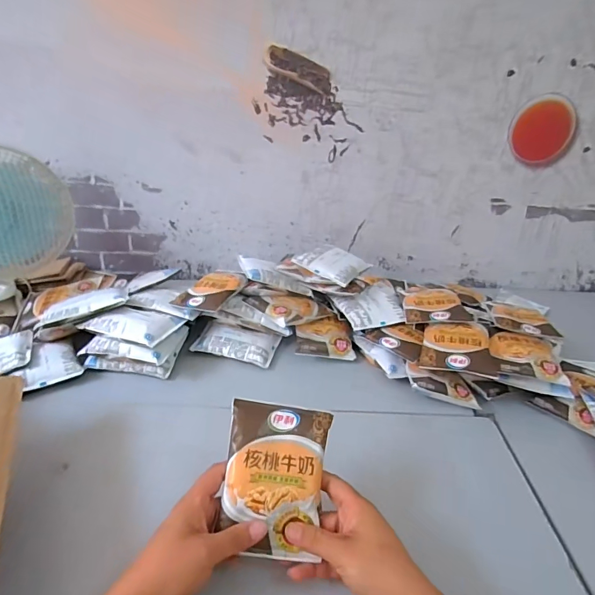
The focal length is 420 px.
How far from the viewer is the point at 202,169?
2.708ft

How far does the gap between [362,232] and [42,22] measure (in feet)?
2.193

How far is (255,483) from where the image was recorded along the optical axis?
15.11 inches

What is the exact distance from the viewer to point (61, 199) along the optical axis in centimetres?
70.6

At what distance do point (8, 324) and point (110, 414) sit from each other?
0.928ft

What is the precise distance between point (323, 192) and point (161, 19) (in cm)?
40.0

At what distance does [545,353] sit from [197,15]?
29.88 inches

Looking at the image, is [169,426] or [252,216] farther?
[252,216]

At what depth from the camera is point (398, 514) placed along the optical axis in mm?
490

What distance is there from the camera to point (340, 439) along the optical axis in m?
0.552

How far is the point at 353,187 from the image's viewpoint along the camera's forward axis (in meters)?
0.847

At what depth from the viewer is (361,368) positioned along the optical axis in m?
0.644

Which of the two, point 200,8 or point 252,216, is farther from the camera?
point 252,216

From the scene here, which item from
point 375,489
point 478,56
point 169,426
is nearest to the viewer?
point 375,489

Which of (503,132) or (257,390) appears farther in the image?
(503,132)

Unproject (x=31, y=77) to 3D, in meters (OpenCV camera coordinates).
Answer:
(-0.464, -0.385, 0.743)

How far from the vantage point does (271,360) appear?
0.666 metres

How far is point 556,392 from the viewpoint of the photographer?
0.594m

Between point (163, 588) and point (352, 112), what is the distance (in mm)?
750

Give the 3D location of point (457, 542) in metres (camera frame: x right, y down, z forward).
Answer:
(0.174, 0.266, 0.460)

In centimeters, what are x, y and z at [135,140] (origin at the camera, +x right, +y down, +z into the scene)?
(-30.2, -29.2, 79.1)

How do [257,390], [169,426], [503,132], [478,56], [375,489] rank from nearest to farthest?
[375,489] < [169,426] < [257,390] < [478,56] < [503,132]

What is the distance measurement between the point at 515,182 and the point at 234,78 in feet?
1.911
